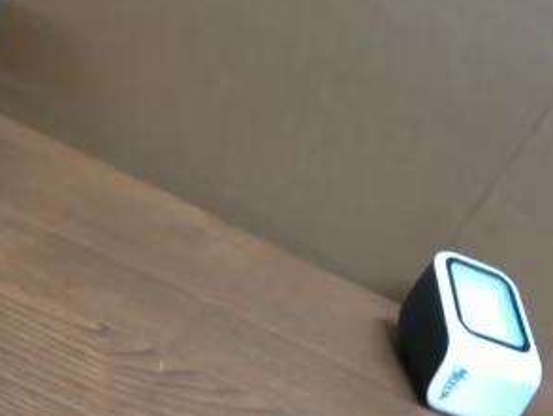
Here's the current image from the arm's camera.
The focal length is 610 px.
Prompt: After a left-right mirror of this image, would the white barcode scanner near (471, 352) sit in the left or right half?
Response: Left

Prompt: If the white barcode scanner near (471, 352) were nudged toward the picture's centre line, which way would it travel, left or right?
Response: Left

